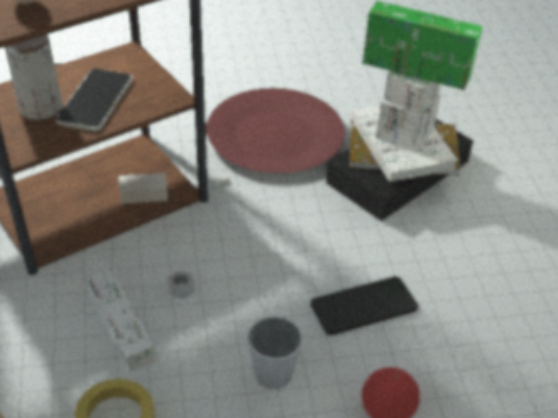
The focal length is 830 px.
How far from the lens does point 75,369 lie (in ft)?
3.924

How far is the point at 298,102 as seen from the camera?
168.1 centimetres

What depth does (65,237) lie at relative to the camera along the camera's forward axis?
4.529ft

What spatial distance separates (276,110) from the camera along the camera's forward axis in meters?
1.673

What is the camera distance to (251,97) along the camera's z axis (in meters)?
1.683

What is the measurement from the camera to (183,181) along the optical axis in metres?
1.495

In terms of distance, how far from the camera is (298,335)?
116.0 cm

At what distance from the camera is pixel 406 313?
50.92 inches
